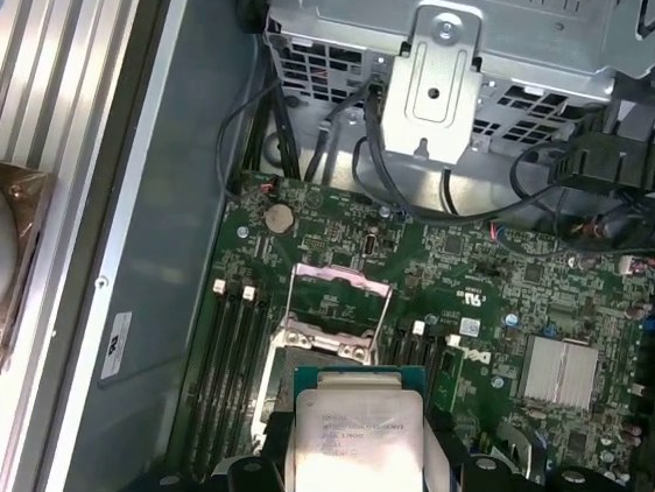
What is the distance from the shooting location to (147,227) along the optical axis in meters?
0.208

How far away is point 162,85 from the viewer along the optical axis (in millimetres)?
182

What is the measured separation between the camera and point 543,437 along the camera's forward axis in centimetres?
30.6

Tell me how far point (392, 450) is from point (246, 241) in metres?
0.205

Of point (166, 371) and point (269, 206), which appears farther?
point (269, 206)

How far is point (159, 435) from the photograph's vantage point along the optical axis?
31.0 cm

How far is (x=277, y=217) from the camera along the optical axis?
0.320 meters

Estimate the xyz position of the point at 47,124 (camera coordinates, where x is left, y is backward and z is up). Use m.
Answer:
(0.219, -0.363, 0.095)

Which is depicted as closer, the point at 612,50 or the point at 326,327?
the point at 612,50

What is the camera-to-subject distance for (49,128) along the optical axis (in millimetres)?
362

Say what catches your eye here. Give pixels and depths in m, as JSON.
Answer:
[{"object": "cpu cover", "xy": [337, 274], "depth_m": 0.322}]

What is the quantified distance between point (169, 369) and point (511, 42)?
0.277 m

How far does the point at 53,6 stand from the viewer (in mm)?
369

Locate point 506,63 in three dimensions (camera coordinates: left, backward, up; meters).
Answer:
(-0.097, -0.250, 0.099)

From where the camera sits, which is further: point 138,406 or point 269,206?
point 269,206

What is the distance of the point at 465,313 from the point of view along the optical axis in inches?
12.48

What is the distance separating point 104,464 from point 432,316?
0.211 m

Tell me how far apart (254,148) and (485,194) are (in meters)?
0.173
